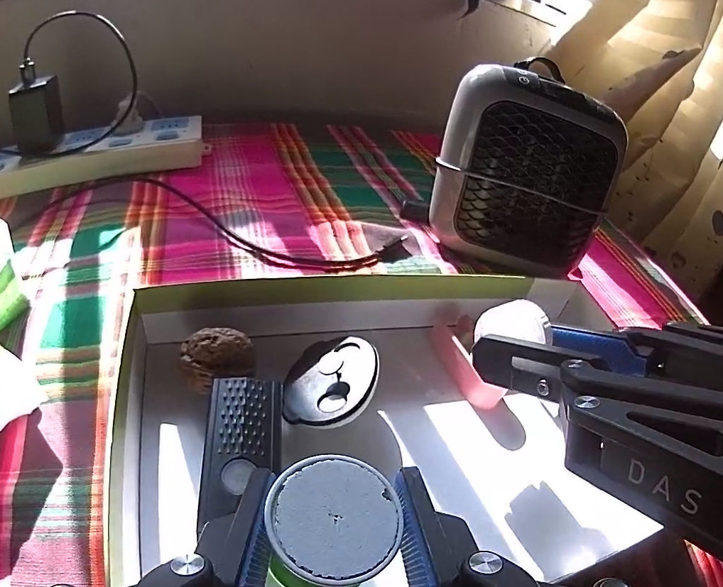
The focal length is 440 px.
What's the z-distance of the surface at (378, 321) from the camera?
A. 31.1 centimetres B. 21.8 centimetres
B. 21.8 centimetres
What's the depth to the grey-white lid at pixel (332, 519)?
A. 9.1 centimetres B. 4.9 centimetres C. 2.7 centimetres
A. 9.1 centimetres
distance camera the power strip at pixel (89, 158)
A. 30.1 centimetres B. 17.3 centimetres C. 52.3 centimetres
A. 30.1 centimetres
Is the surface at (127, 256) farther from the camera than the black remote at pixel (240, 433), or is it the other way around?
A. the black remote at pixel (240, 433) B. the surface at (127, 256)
B. the surface at (127, 256)
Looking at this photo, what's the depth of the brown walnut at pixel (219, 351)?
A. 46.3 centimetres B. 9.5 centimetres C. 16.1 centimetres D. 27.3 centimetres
C. 16.1 centimetres
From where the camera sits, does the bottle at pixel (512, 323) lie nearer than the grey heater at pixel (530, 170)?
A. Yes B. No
A. Yes
